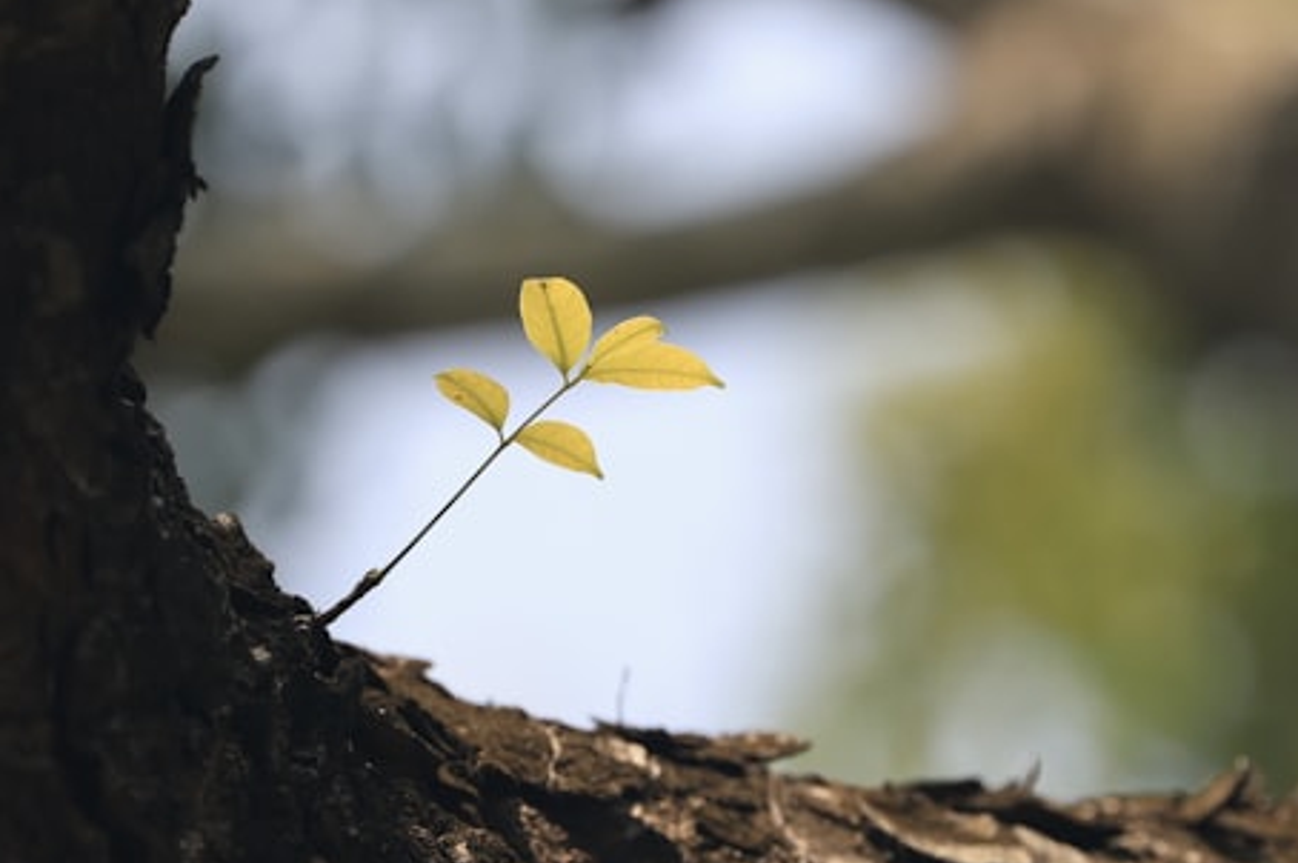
If the thin stem at (447,507) and the small sprout at (576,367) were placed side by side, the bigger would be the small sprout.
The vector from the thin stem at (447,507) to the small sprout at (576,367) has a length of 5.2 centimeters.
The camera sees the small sprout at (576,367) at a depth of 82.4 centimeters.
